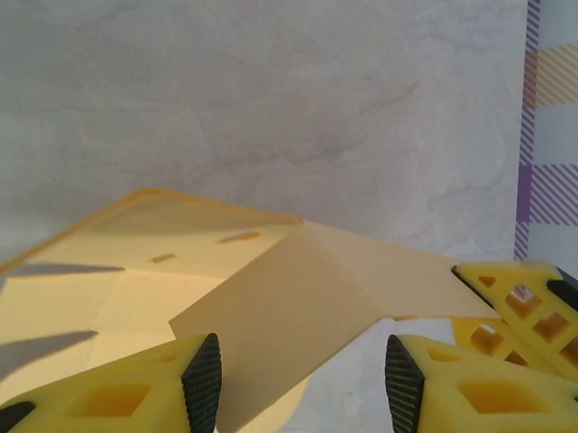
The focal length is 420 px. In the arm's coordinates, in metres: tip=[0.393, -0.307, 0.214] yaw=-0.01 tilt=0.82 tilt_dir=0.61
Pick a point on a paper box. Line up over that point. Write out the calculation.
Paper box: pixel (287, 287)
Going straight down, the gripper lands at: (302, 356)
Offset right in the image ~ 0.006 m, ignoring height (the point only appears left of the landing spot because of the viewpoint)
Offset up in the image ~ 0.013 m
Image right, in the arm's axes = (cos(yaw), sin(yaw)) = (cos(-0.01), sin(-0.01)) = (1.000, -0.010)
Image up, in the arm's axes = (-sin(yaw), cos(yaw)) = (0.010, 1.000)
Move = offset right * image right + offset up * image up = 0.006 * (1.000, -0.010) + 0.013 * (0.010, 1.000) = (0.006, 0.013) m
Target = tip + move = (0.393, -0.307) + (0.006, 0.013) = (0.399, -0.294) m
Distance to move = sqrt(0.006**2 + 0.013**2) = 0.014 m
Already lined up (within 0.02 m)? 0.014 < 0.02, so yes
